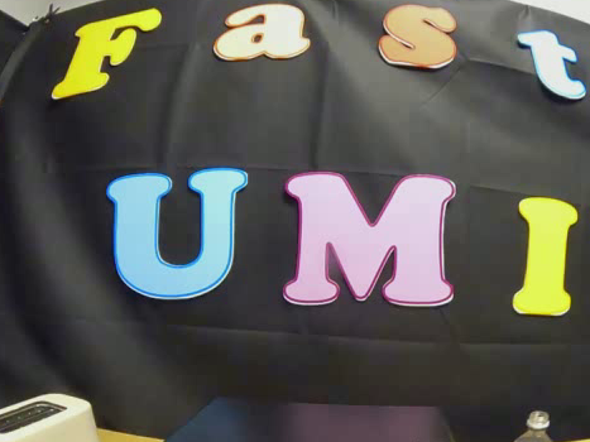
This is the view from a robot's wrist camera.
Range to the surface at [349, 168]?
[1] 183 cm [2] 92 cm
[2] 92 cm

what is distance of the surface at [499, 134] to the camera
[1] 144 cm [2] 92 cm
[2] 92 cm

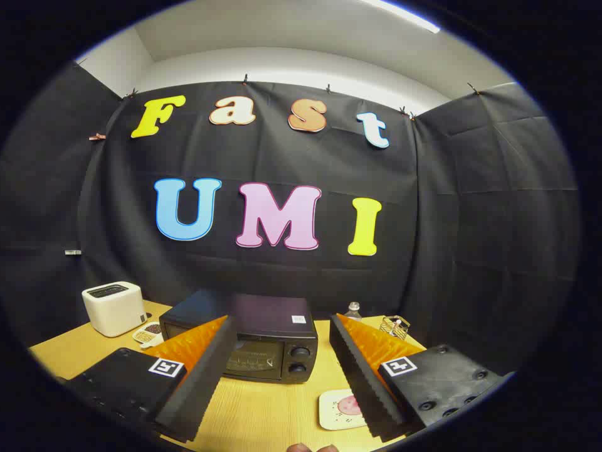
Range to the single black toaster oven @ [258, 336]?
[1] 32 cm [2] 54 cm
[1] 32 cm

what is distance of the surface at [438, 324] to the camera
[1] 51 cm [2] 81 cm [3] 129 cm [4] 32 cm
[2] 81 cm

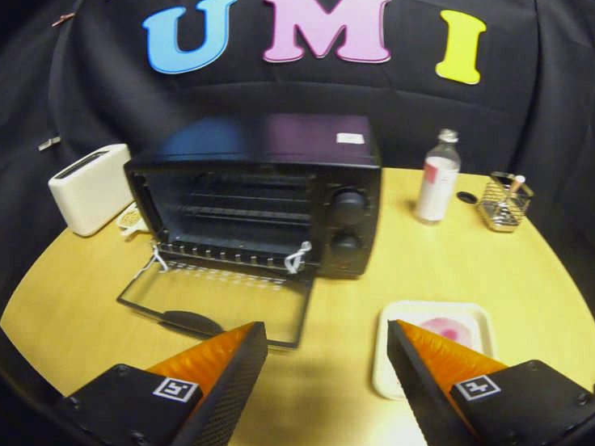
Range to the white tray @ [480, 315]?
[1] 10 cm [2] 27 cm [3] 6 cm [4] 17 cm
[2] 27 cm

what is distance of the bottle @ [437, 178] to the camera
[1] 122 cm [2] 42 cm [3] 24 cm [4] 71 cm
[2] 42 cm

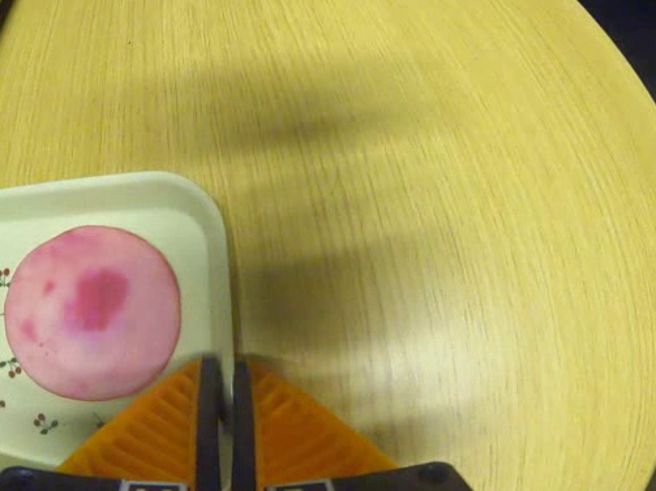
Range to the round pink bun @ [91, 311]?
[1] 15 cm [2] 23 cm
[1] 15 cm

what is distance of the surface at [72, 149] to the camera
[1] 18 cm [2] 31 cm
[1] 18 cm

